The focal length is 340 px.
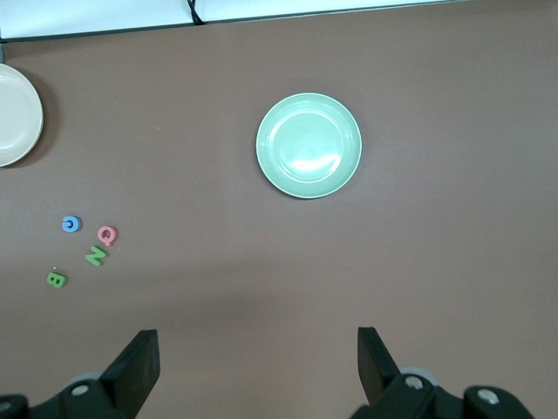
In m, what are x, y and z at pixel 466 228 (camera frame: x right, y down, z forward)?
(0.364, 0.034, 0.657)

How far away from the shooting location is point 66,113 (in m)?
0.659

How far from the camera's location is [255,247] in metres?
0.658

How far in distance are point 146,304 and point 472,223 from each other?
658 mm

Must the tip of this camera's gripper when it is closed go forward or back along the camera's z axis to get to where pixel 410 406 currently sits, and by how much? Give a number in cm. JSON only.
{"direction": "back", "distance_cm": 7.1}

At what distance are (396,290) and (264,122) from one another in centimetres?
41.1

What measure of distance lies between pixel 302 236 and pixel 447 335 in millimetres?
346

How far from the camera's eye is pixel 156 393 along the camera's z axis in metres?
0.659

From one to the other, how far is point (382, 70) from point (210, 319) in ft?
1.941

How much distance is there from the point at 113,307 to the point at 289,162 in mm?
447

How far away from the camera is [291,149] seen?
65.4 centimetres

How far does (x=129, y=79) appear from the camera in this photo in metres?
0.659

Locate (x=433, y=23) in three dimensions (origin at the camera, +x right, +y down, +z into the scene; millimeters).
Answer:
(300, -369, 657)

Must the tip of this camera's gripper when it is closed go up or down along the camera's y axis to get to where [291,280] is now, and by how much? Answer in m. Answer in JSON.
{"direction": "down", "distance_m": 0.076}

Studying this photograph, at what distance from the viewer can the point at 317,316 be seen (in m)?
0.658

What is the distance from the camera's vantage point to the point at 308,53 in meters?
0.658

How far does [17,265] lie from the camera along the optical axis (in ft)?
2.164

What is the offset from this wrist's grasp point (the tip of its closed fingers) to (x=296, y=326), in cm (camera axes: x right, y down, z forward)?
(4.2, 16.6, 49.4)

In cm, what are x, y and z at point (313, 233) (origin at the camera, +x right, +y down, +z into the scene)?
(6.3, 4.4, 65.8)

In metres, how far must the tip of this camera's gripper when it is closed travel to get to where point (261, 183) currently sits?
0.508

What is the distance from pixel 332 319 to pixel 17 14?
32.65 inches

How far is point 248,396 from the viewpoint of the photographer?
0.658 metres
